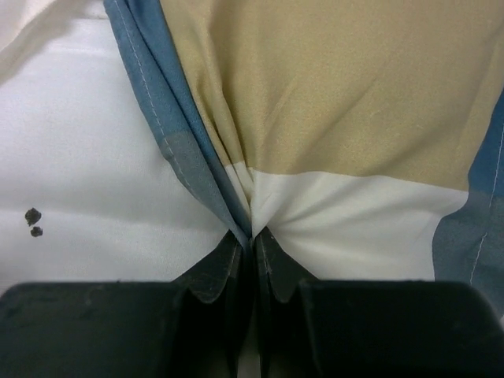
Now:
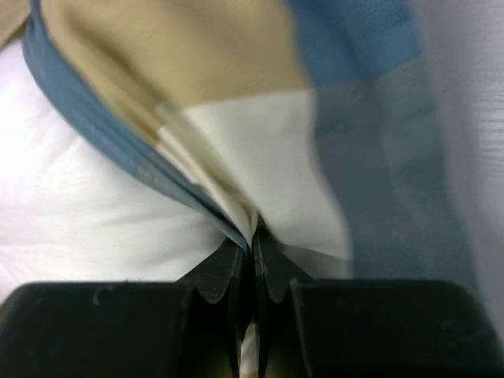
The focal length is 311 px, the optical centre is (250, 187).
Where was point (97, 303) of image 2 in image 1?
on the gripper
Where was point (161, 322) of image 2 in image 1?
on the gripper
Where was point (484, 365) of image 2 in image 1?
on the gripper
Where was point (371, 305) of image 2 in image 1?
on the gripper
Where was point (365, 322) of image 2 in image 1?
on the gripper
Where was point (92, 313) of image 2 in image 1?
on the gripper
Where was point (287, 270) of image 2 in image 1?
on the gripper
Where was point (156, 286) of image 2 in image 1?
on the gripper
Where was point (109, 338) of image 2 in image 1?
on the gripper
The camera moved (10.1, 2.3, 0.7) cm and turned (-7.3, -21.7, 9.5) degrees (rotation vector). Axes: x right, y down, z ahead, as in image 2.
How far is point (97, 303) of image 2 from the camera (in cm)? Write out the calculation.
Same point in image 1: it moves with the camera, so can't triangulate
Estimated depth ≈ 3.2 cm
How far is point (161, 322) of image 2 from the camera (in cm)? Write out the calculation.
Same point in image 1: it moves with the camera, so can't triangulate
Estimated depth ≈ 3.4 cm
